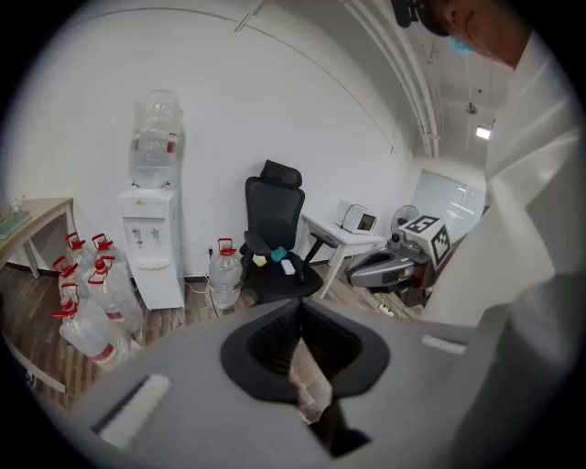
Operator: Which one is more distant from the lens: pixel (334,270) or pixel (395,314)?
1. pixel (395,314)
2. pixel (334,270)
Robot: 1
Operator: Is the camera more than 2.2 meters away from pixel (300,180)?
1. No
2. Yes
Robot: 1
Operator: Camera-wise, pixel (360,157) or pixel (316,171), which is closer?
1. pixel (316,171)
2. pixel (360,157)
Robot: 1
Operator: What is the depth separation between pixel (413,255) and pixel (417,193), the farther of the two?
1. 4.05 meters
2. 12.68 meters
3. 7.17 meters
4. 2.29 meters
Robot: 4
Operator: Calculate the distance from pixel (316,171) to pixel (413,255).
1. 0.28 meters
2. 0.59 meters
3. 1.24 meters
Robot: 3
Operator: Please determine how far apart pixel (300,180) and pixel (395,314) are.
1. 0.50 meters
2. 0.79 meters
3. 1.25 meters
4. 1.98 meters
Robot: 4
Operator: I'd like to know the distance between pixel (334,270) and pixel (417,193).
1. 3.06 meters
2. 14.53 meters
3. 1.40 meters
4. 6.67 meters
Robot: 1
